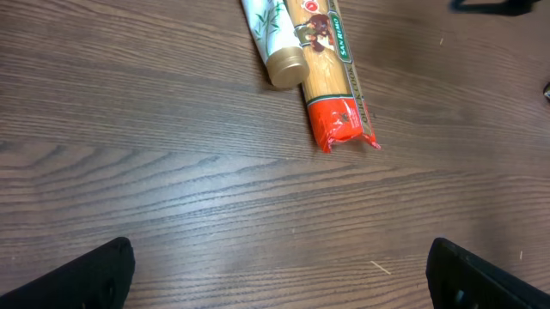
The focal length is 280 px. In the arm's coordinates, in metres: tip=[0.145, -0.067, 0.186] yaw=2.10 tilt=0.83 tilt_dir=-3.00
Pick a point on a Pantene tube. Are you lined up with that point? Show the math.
Pantene tube: pixel (270, 22)
Spot straight below the gripper: (195, 243)
Gap right in the picture ≈ 0.058 m
Gap up in the picture ≈ 0.253 m
Picture right, in the arm's axes = (cos(yaw), sin(yaw)) = (cos(2.10), sin(2.10)) = (-0.505, 0.863)
Picture up, in the arm's axes = (-sin(yaw), cos(yaw)) = (-0.863, -0.505)
Move = gap right * picture right + gap up * picture up = 0.058 * (-0.505, 0.863) + 0.253 * (-0.863, -0.505) = (-0.248, -0.078) m
New position = tip + move = (0.145, -0.067) + (-0.248, -0.078) = (-0.103, -0.145) m
Length of the move = sqrt((-0.248)^2 + (-0.078)^2) = 0.260 m
Lined up (within 0.02 m)? 0.260 >= 0.02, so no
